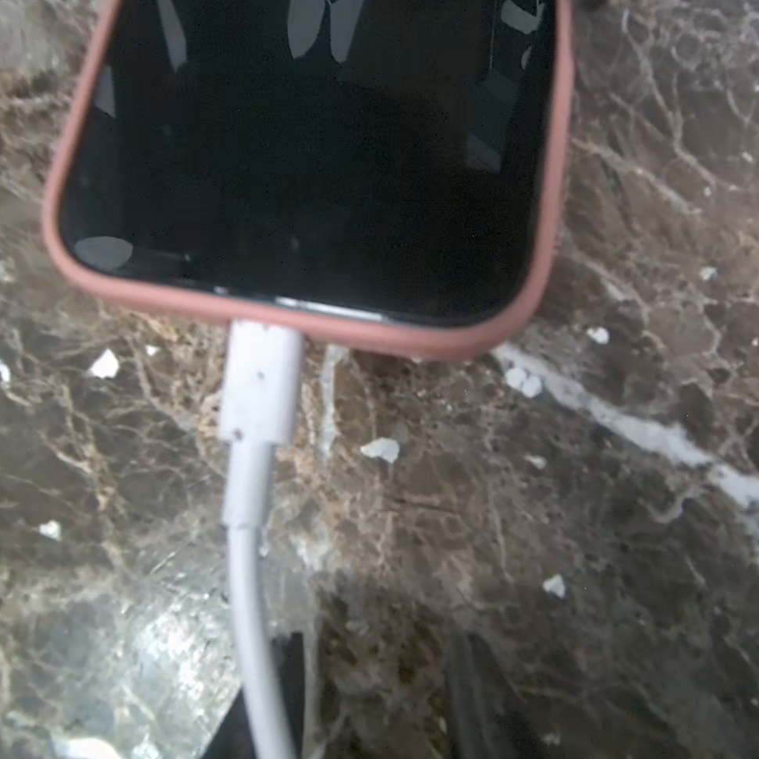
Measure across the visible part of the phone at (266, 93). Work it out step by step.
Physical size ≈ 7.1 cm
Edges: (81, 75), (567, 123)
Apparent size = √((567 - 81)² + (123 - 75)²) = 488 px
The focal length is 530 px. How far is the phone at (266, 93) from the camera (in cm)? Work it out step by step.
Depth = focal length × physical size / apparent size = 530 × 7.1 / 488 = 7.7 cm
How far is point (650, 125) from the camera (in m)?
0.129
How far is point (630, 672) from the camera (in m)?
0.104
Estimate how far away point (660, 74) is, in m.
0.132
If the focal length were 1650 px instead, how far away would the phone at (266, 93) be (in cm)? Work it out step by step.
Depth = focal length × physical size / apparent size = 1650 × 7.1 / 488 = 24.0 cm
